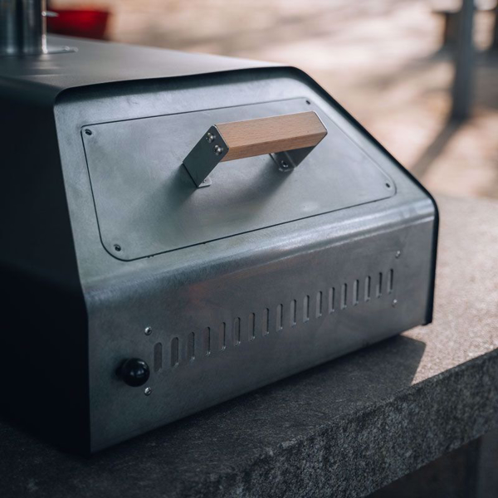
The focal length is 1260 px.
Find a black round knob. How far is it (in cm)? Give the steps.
Location: (134, 372)
Endpoints: (121, 366), (148, 378)
Span in the image = √((148 - 121)² + (378 - 366)²) = 30 px
True span ≈ 2.6 cm
Depth = focal length · true span / span in the image = 1260 · 2.6 / 30 = 109.2 cm
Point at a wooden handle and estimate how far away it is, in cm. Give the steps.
Location: (255, 143)
Endpoints: (183, 159), (324, 128)
Span in the image = √((324 - 183)² + (159 - 128)²) = 144 px
True span ≈ 13.9 cm
Depth = focal length · true span / span in the image = 1260 · 13.9 / 144 = 121.6 cm
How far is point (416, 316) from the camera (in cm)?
141.2
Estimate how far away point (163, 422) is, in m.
1.182
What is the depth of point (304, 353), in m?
1.292
